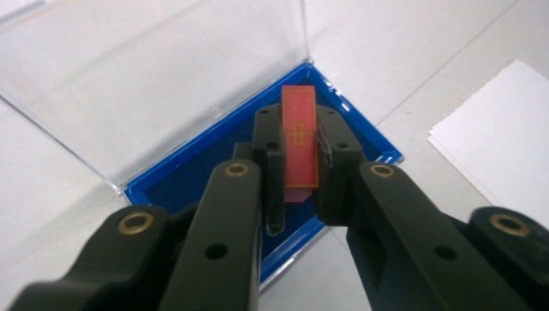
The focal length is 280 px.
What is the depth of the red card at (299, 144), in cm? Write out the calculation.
Actual span ≈ 4.3 cm
Endpoints: (298, 85), (301, 201)
Span in pixels = √((301 - 298)² + (201 - 85)²) = 116 px
Depth = focal length × actual span / span in pixels = 280 × 4.3 / 116 = 10.4 cm
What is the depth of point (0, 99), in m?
0.175
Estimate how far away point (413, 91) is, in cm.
19.4
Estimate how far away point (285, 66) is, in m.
0.196
